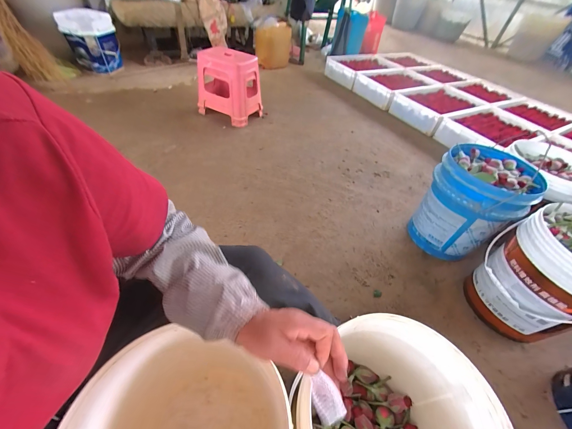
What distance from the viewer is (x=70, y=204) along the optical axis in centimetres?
18.7

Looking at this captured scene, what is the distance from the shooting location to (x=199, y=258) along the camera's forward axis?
0.364m

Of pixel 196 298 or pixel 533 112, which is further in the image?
pixel 533 112

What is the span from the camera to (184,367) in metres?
0.597

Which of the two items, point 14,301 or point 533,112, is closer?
point 14,301

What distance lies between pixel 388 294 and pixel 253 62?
1354 millimetres

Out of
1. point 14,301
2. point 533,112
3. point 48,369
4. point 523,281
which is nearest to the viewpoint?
point 14,301

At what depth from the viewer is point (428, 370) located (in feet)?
1.554

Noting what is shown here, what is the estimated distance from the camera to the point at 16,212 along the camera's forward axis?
166 millimetres

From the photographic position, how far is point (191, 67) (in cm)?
195.3

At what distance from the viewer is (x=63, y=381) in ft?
0.744

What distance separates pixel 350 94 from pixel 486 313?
170.5 cm

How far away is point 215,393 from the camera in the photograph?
23.34 inches

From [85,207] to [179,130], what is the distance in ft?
4.854

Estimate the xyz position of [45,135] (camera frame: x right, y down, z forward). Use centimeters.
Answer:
(-16.4, -5.3, 16.8)

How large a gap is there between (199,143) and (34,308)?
136.6 centimetres

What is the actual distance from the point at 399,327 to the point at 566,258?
511mm

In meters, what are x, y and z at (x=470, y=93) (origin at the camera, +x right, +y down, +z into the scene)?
(1.509, -0.989, 2.017)

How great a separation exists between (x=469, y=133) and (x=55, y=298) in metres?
2.055

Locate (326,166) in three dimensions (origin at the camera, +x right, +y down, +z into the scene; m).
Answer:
(0.228, -0.268, 1.389)

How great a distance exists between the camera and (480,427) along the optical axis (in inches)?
15.32

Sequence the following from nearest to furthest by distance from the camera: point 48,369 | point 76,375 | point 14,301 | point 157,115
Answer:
1. point 14,301
2. point 48,369
3. point 76,375
4. point 157,115

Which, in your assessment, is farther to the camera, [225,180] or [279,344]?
[225,180]
